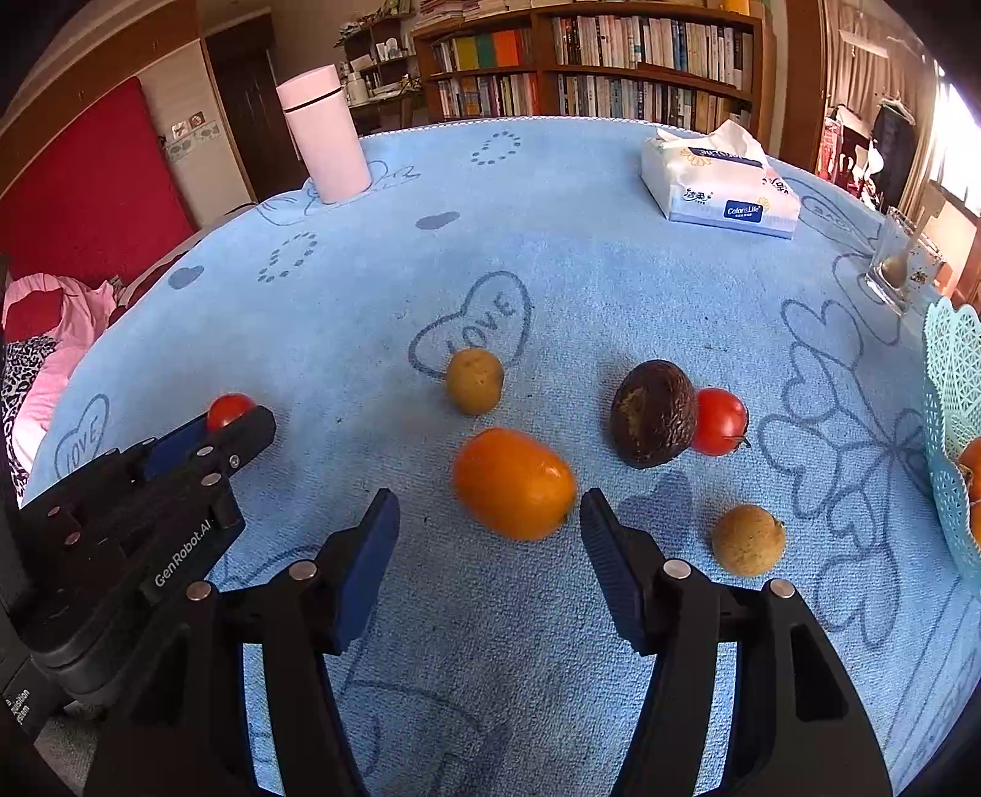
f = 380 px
Prompt: In the camera's view, which way would the tissue pack need to slide to line up with the orange fruit at (514,483): right or left?
Response: left

Prompt: If the camera may only move in a straight line, which of the orange fruit at (514,483) or the tissue pack is the shorter trip to bump?
Response: the orange fruit

Prompt: Which appears later when sweeping across the photo from right to left, the tissue pack or the orange fruit at (514,483)?
Response: the orange fruit

Prompt: Would cropping away the left half of this picture keep the avocado in view?
Response: yes

Prompt: Swinging the camera right or left would put the avocado closer to the centre of view. Which is it?
Response: right

